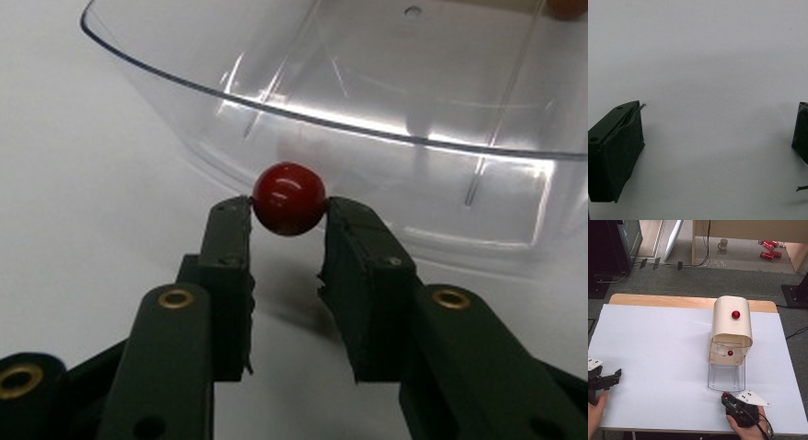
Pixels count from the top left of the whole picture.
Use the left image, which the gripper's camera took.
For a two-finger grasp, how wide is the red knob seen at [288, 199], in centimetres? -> approx. 1.7 cm
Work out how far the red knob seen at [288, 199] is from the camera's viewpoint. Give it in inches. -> approx. 3.7 in
